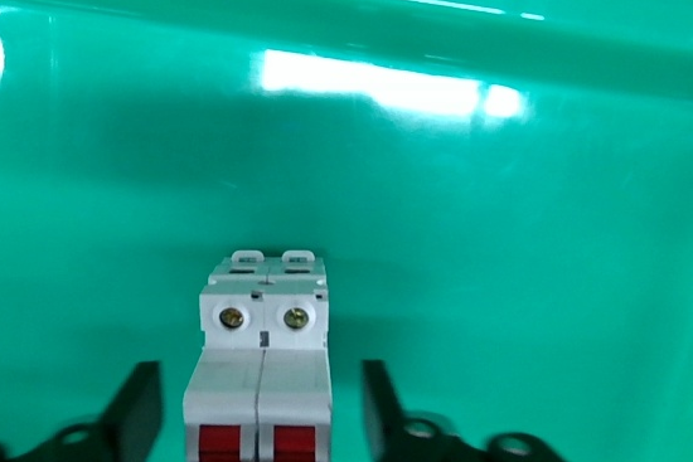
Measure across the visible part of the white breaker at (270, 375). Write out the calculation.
True span ≈ 3.5 cm
Opposite edges: (193, 375), (329, 375)
Apparent span = 329 − 193 = 136 px
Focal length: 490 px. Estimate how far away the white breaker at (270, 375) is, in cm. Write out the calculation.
Depth = focal length × true span / apparent span = 490 × 3.5 / 136 = 12.6 cm
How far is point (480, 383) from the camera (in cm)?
18.3
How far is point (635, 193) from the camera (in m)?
0.17
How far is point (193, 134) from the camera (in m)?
0.17
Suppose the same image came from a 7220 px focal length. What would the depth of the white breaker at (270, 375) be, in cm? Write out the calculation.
Depth = focal length × true span / apparent span = 7220 × 3.5 / 136 = 185.8 cm
